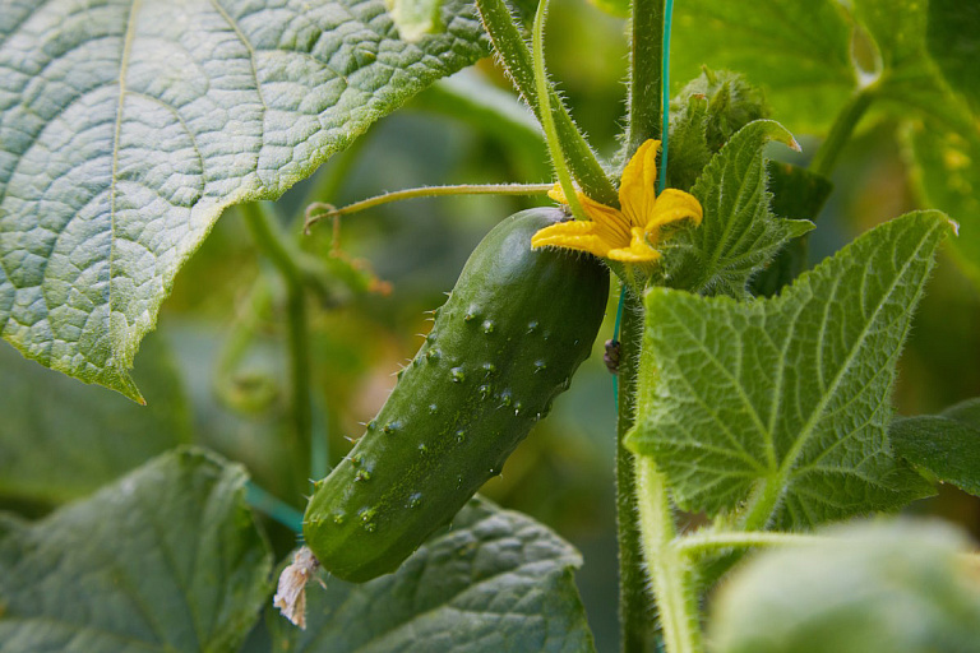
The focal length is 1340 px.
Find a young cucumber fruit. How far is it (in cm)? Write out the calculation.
Location: (462, 399)
Edges: (332, 573), (562, 213)
Size in pixels = √((562 - 332)² + (573 - 213)²) = 427 px
Physical size ≈ 10.3 cm
Depth = focal length × physical size / size in pixels = 1340 × 10.3 / 427 = 32.3 cm
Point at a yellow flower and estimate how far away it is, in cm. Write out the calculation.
Location: (624, 222)
Edges: (531, 246), (682, 190)
Size in pixels = √((682 - 531)² + (246 - 190)²) = 161 px
Physical size ≈ 3.8 cm
Depth = focal length × physical size / size in pixels = 1340 × 3.8 / 161 = 31.6 cm
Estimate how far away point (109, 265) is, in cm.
32.4
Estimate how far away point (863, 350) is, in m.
0.297
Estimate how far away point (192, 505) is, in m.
0.429
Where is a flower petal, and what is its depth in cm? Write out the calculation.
Location: (639, 184)
Edges: (632, 226), (648, 140)
Size in pixels = √((648 - 632)² + (226 - 140)²) = 87 px
Physical size ≈ 2.1 cm
Depth = focal length × physical size / size in pixels = 1340 × 2.1 / 87 = 32.3 cm
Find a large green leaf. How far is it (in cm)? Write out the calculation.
Location: (787, 385)
Edges: (673, 487), (948, 230)
Size in pixels = √((948 - 673)² + (487 - 230)²) = 376 px
Physical size ≈ 8.3 cm
Depth = focal length × physical size / size in pixels = 1340 × 8.3 / 376 = 29.6 cm
